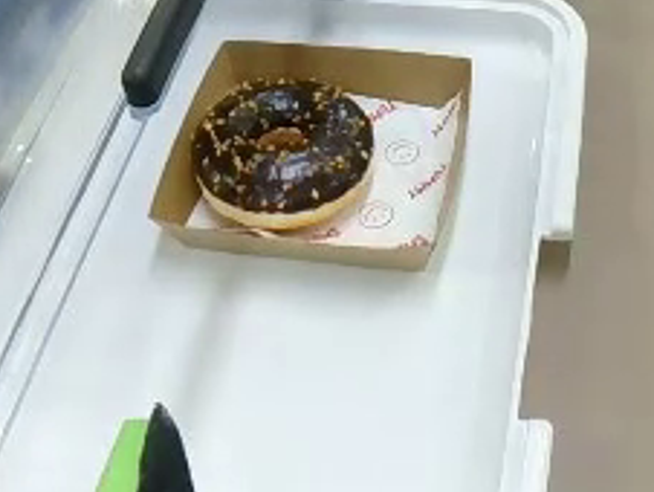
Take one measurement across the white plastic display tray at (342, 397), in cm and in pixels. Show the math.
Real span: about 23.6 cm
Edges: (12, 345), (516, 401)
Span in the image = sqrt((516 - 12)^2 + (401 - 345)^2) = 507 px
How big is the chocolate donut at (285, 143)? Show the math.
Real span: about 9.3 cm
Edges: (195, 154), (371, 154)
Span in the image = 371 - 195 = 176 px
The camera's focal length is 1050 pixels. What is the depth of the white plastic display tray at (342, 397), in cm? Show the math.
Distance = focal length * real span / span in the image = 1050 * 23.6 / 507 = 48.9 cm
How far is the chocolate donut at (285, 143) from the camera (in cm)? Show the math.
Distance = focal length * real span / span in the image = 1050 * 9.3 / 176 = 55.5 cm
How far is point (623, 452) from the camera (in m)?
0.452
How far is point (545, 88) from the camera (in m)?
0.601
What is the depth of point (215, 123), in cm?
55.7
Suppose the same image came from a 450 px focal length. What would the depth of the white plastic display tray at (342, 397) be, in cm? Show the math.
Distance = focal length * real span / span in the image = 450 * 23.6 / 507 = 20.9 cm
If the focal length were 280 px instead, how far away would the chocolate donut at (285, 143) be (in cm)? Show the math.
Distance = focal length * real span / span in the image = 280 * 9.3 / 176 = 14.8 cm
